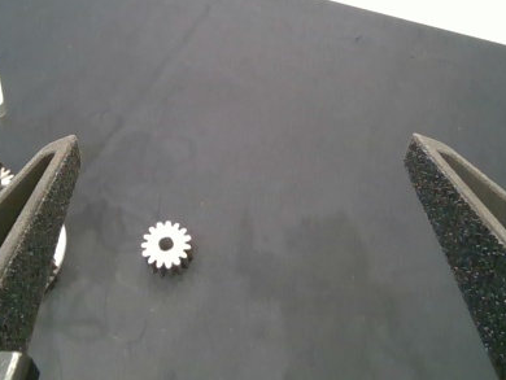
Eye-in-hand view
[INFO] viewer distance to the smaller gear near (168,249): 0.453 m
[INFO] the smaller gear near (168,249) grasp width: 0.050 m
